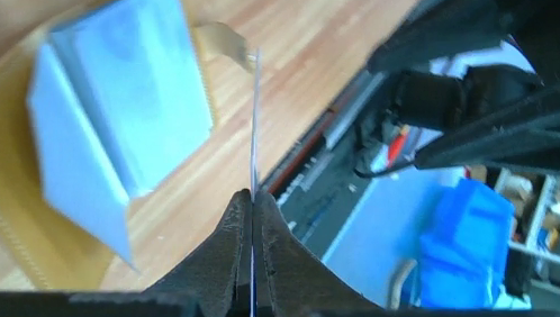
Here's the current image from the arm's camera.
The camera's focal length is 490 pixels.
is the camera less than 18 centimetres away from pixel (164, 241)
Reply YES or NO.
NO
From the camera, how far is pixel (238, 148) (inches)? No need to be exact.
13 inches
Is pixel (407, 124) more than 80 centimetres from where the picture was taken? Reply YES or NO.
NO
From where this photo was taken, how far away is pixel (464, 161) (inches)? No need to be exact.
7 inches
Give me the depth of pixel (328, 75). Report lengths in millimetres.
423 millimetres
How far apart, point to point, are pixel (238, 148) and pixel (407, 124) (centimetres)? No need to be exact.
28 centimetres
